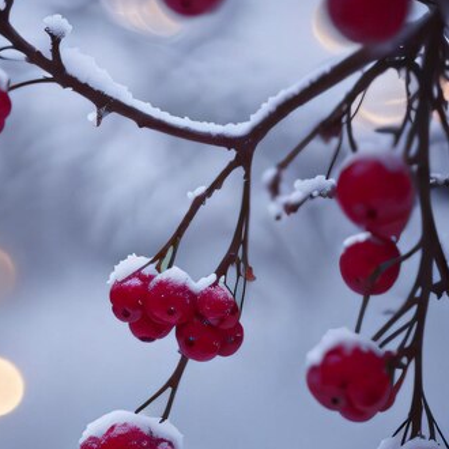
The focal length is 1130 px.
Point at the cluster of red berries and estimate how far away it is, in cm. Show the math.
Pixel: (377, 215)
Edges: (369, 294), (378, 154)
Span in pixels = √((378 − 369)² + (294 − 154)²) = 140 px
Physical span ≈ 3.0 cm
Depth = focal length × physical span ÷ span in pixels = 1130 × 3.0 ÷ 140 = 24.2 cm
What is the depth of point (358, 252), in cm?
27.1
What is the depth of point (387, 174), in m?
0.238
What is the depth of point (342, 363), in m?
0.253
